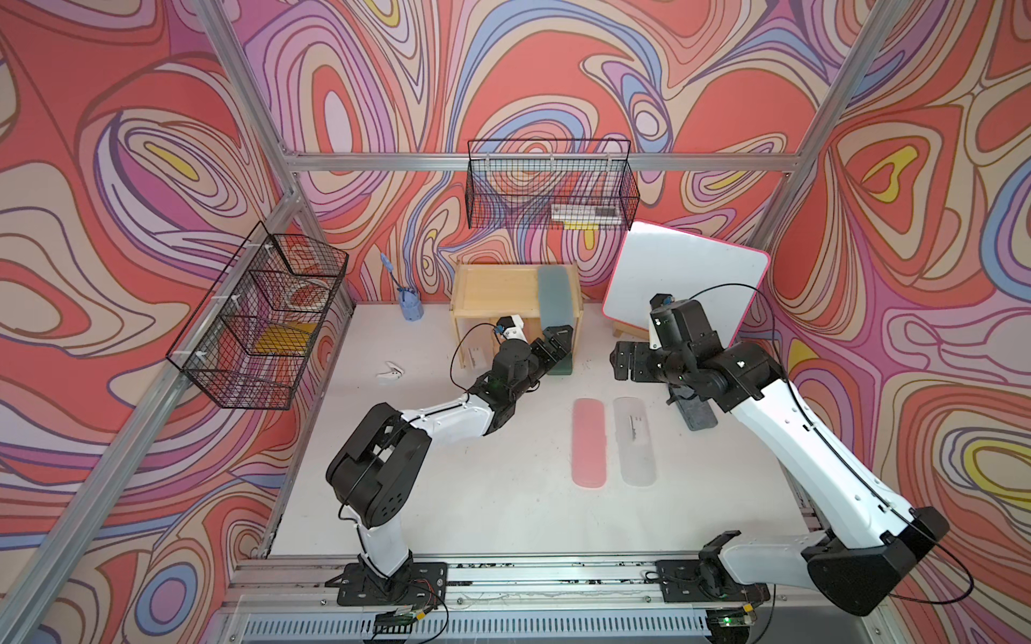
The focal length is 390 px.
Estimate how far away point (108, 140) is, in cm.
53.4
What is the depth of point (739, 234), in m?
1.095
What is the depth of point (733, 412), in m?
0.488
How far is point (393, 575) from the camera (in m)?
0.634
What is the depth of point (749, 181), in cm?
97.7
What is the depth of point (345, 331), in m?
1.201
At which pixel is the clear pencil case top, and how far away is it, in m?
(636, 449), 0.924 m
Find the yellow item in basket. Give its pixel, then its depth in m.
(287, 339), 0.732 m
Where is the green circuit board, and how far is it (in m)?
(400, 619), 0.714 m
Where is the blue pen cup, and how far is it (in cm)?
(411, 300), 113.0 cm
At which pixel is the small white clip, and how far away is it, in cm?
(395, 372), 104.4 cm
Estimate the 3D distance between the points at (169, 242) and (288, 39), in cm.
44.6
